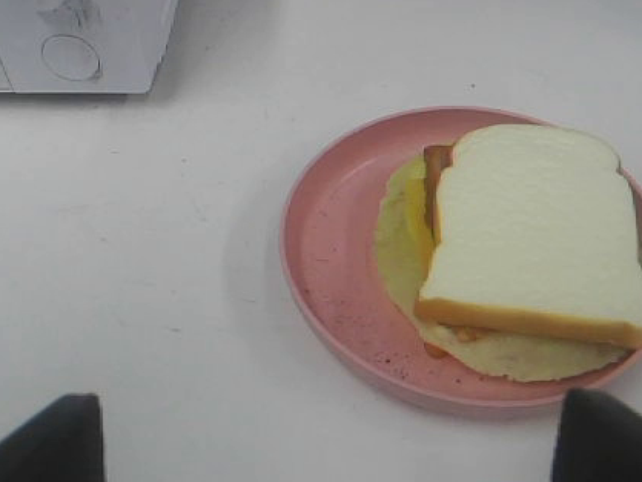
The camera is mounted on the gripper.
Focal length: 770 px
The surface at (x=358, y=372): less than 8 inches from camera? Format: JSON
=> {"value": false}
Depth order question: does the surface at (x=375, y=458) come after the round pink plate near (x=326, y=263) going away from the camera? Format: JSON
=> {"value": false}
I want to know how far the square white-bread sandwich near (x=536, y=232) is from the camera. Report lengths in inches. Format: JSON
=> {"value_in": 15.4}
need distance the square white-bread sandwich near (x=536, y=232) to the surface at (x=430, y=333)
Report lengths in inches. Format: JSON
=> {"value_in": 3.0}
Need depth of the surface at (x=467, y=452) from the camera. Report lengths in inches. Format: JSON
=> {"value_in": 14.6}
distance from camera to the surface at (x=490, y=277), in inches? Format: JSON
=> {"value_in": 14.7}
